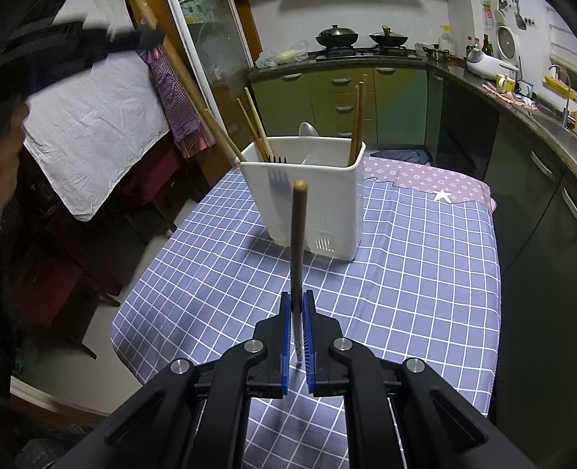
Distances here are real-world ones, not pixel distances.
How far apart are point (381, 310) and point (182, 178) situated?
1.626 m

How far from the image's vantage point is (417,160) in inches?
62.21

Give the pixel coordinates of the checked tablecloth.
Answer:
(409,282)

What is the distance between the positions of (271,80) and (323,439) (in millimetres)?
1829

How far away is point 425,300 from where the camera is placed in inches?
10.06

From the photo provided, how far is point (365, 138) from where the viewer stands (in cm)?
168.6

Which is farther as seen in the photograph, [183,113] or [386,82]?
[386,82]

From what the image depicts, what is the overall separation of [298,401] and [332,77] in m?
1.723

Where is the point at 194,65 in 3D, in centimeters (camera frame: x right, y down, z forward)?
(-47.4, -85.6, 88.8)

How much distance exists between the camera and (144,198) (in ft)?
4.057

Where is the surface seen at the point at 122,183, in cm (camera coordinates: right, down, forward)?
(-105.0, -33.1, 119.4)

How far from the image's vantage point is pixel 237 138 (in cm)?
139.7

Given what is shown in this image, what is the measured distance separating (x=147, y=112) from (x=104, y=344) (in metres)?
1.551

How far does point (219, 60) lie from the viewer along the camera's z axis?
1109 millimetres

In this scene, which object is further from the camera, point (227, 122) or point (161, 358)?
point (227, 122)

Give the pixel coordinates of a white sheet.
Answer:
(89, 129)

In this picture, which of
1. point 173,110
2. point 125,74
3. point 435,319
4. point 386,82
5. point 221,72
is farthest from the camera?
point 386,82

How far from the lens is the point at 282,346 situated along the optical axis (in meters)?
0.083

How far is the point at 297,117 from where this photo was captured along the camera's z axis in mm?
1642

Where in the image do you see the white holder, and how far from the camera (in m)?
(314, 205), 0.263 m
